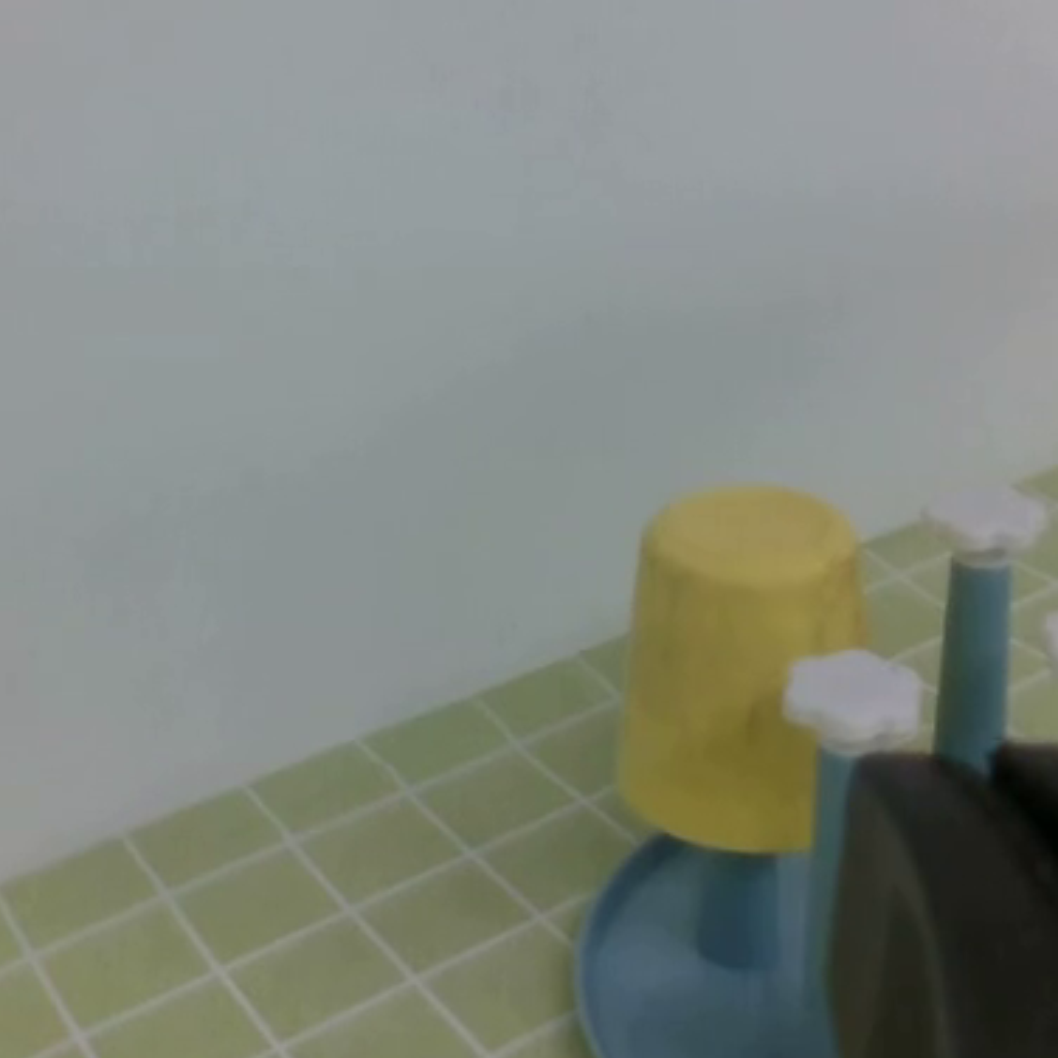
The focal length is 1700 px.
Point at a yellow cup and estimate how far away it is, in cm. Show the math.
Location: (749, 566)
Opposite edges: (726, 847), (763, 489)
Size in the image = √((763 − 726)² + (847 − 489)²) = 360 px
Real size ≈ 9.9 cm
Depth = focal length × real size ÷ size in the image = 1700 × 9.9 ÷ 360 = 46.8 cm
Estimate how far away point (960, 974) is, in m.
0.08
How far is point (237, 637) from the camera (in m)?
0.60
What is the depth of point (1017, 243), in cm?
71.3
